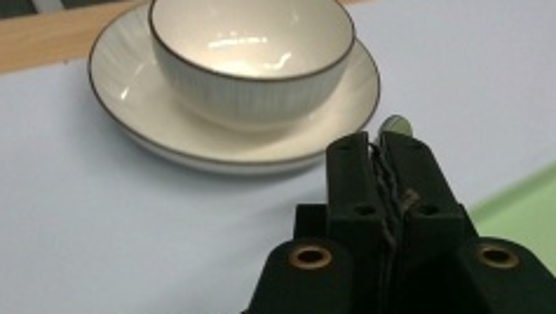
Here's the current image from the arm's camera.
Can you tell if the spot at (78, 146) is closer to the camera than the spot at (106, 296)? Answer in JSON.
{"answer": false}
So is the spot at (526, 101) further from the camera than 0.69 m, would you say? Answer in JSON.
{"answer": false}
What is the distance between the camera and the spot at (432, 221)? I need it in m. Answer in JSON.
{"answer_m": 0.079}
